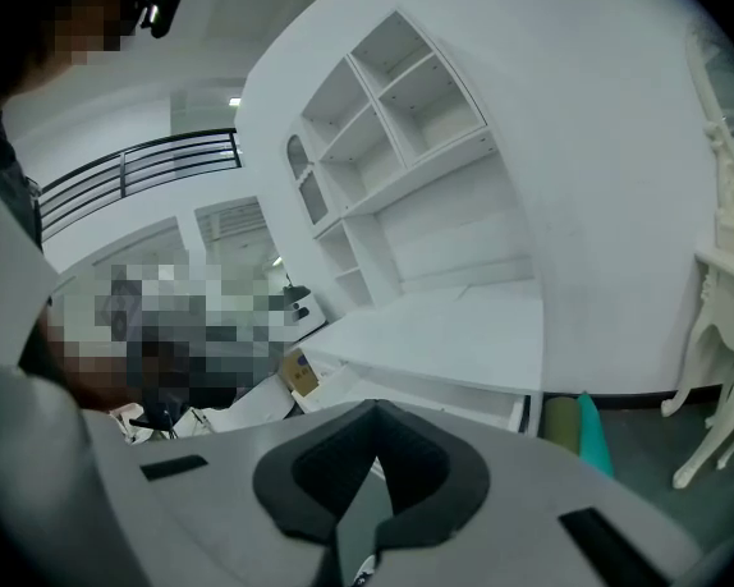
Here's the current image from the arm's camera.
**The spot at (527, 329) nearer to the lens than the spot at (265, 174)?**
Yes.

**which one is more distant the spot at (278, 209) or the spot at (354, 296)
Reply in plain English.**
Looks like the spot at (278, 209).

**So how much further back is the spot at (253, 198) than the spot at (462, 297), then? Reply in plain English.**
1.47 m more distance.

